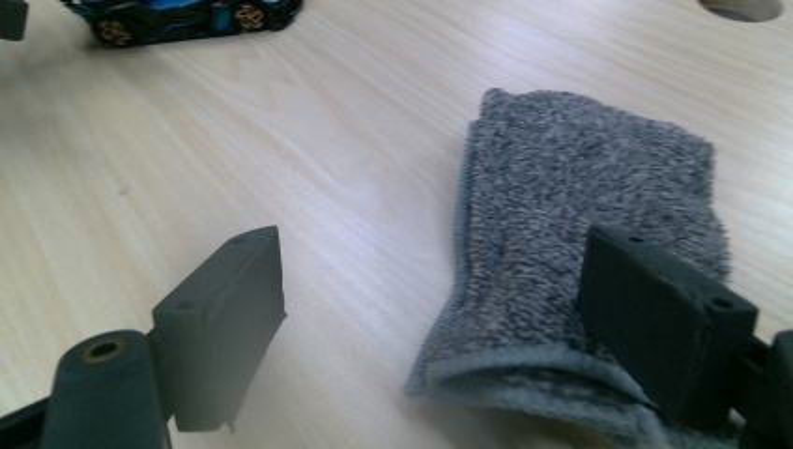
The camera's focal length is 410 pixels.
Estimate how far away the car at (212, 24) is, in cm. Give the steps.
Actual span: about 12.8 cm
Endpoints: (88, 24), (290, 24)
Span in pixels = 290 - 88 = 202 px
Distance from the camera = focal length * actual span / span in pixels = 410 * 12.8 / 202 = 26.0 cm
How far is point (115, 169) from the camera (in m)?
0.213
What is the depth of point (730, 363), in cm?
6.7
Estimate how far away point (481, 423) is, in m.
0.138
